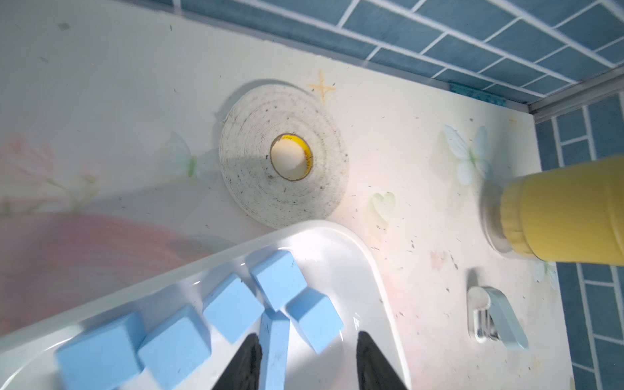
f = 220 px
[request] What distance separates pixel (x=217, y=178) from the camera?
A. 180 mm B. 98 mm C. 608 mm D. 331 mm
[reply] A. 180 mm
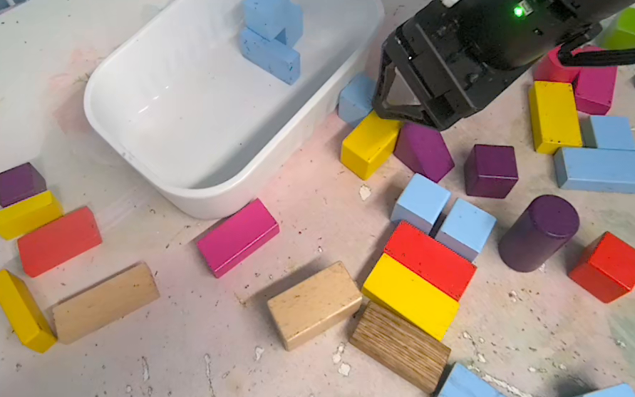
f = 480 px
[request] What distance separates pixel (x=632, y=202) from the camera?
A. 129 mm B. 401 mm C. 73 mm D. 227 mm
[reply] B. 401 mm
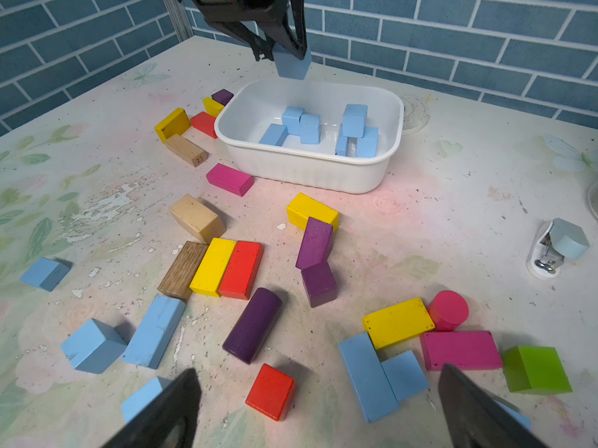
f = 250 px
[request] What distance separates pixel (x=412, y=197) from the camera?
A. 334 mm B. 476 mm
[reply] A. 334 mm
